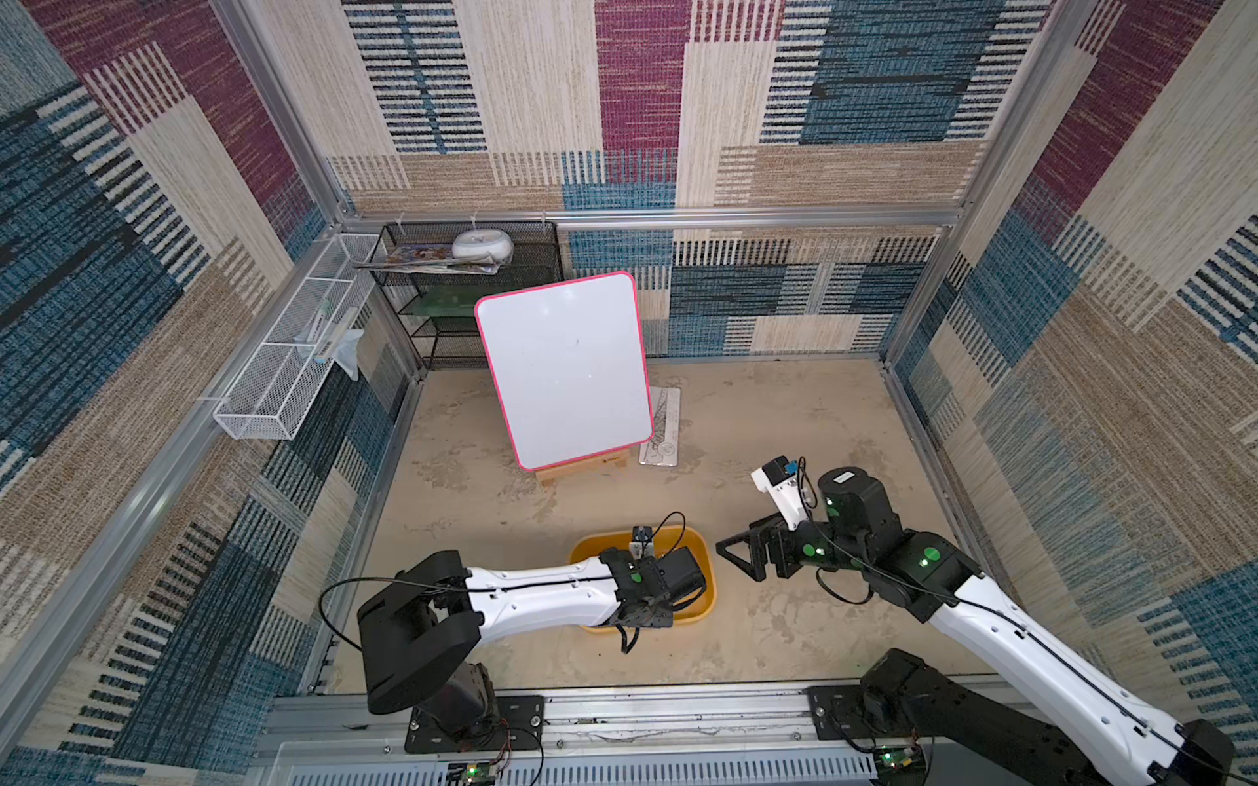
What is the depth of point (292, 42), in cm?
74.0
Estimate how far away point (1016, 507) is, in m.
0.871
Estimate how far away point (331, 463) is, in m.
0.929
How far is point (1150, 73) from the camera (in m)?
0.628
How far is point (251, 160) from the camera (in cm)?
74.6
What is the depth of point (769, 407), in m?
1.140
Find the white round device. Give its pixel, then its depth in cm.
(491, 245), 90.1 cm
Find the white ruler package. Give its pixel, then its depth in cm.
(661, 449), 105.6 cm
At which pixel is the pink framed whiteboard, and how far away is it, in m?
(574, 350), 0.894 m
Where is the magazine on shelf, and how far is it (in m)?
(407, 259), 0.925 m
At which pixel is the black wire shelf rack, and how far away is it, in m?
(434, 274), 0.815 m
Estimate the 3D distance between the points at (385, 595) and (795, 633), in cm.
65.4
